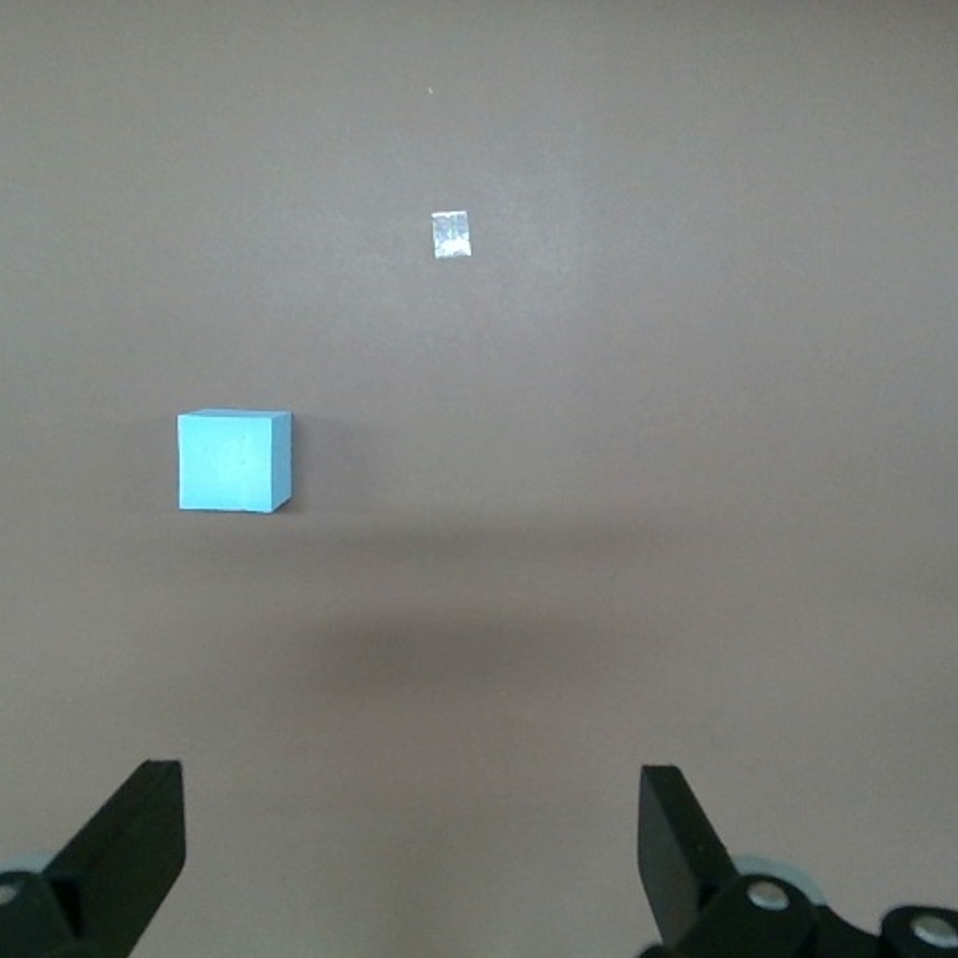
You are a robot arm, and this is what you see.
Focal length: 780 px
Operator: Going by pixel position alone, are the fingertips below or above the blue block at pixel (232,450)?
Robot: below
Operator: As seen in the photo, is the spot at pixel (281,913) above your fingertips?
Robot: no
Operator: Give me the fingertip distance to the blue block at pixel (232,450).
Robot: around 368 millimetres
